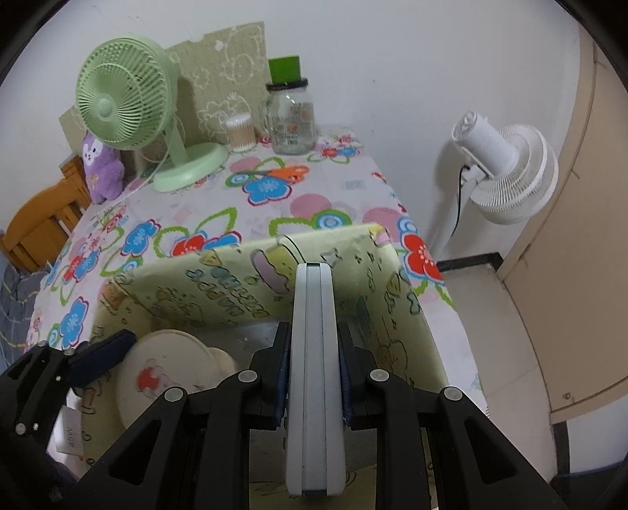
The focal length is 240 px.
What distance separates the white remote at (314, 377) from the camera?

Around 8.6 centimetres

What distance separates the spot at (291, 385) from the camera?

Around 8.4 centimetres

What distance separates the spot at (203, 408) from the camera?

Around 6.5 centimetres

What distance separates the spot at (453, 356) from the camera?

Around 17.7 centimetres

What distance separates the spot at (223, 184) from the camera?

Around 36.8 centimetres

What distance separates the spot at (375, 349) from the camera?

Around 14.8 centimetres

